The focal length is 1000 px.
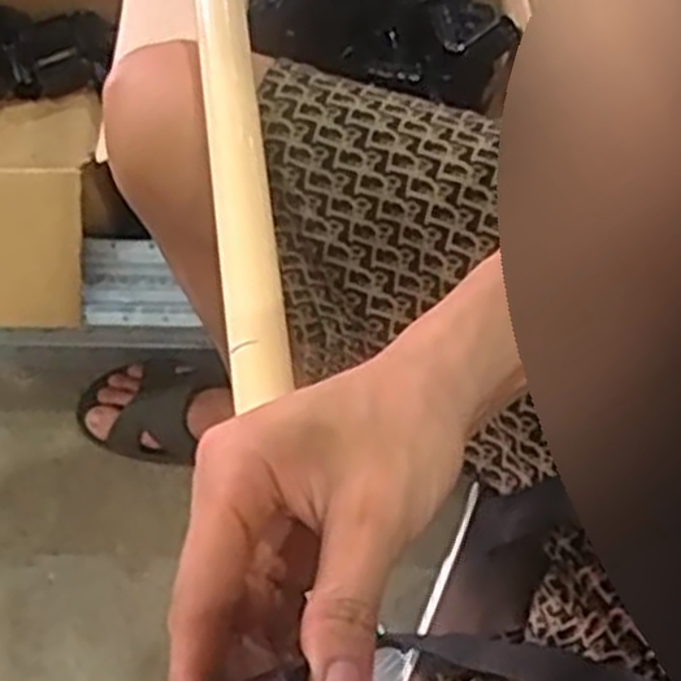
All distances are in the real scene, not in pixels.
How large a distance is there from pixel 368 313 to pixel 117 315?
404 mm

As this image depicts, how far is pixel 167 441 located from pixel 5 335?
0.177 metres

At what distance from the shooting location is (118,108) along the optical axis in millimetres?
538

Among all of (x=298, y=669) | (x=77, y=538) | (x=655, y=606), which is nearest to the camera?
(x=298, y=669)

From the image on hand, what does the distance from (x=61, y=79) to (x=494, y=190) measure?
65.7 cm

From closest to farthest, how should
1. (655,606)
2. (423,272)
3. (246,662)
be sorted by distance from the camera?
1. (246,662)
2. (655,606)
3. (423,272)

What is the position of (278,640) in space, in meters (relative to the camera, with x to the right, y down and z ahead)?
(-0.020, 0.096, 0.329)

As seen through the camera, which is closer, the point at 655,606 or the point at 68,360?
the point at 655,606

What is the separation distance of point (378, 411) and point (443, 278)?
0.196 metres

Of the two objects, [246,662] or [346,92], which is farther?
[346,92]

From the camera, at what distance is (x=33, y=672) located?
0.895 m

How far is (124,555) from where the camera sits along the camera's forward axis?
941 millimetres

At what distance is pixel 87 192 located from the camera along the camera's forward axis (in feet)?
2.798

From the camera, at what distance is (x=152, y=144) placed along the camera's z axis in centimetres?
53.5

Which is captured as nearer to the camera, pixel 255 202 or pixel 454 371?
pixel 454 371

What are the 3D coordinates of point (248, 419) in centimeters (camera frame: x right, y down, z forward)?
(-2.9, 2.5, 31.9)

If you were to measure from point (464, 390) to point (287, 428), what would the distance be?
65mm

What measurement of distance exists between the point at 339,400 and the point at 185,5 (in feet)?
2.230

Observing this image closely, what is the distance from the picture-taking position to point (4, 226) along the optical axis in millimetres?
848

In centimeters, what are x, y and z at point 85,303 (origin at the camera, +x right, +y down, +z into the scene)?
(-22.4, -3.3, 86.9)

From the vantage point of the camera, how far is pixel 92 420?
961 mm

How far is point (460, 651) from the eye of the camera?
49.7 centimetres

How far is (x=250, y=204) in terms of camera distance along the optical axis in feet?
1.588
